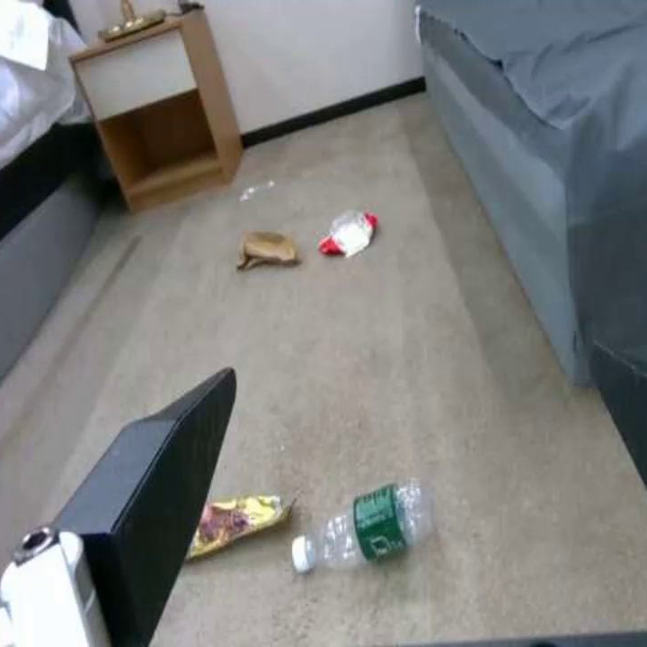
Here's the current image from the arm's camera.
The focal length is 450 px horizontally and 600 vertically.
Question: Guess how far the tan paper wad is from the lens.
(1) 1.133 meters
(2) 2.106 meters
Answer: (1) 1.133 meters

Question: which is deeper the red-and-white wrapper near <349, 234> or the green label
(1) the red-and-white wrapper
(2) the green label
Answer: (1) the red-and-white wrapper

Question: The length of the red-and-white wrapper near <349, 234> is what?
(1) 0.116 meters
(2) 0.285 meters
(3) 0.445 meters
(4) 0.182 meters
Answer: (1) 0.116 meters

